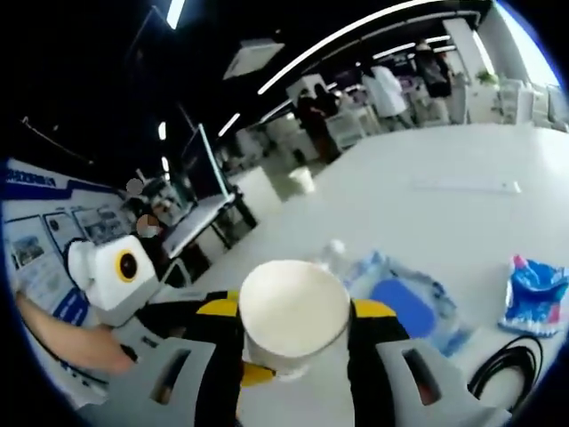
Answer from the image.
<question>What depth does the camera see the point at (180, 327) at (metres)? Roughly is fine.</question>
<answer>0.12</answer>
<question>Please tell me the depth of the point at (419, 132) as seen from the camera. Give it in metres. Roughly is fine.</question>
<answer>0.70</answer>
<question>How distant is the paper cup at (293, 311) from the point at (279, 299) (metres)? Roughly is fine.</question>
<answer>0.01</answer>
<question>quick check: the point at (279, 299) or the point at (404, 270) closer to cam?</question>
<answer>point at (279, 299)</answer>
